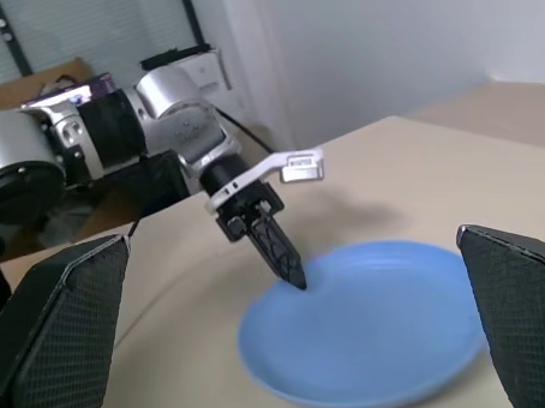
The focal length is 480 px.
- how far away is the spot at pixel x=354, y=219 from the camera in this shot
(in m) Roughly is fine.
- around 0.53m
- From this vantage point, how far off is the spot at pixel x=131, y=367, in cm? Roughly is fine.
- around 41cm
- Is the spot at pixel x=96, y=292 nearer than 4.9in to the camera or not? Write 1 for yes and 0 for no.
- 1
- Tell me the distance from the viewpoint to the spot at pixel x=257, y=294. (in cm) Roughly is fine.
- around 46cm
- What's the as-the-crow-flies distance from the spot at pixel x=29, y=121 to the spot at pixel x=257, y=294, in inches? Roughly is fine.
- around 10in
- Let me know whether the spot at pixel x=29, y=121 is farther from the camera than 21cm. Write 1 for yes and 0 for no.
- 1
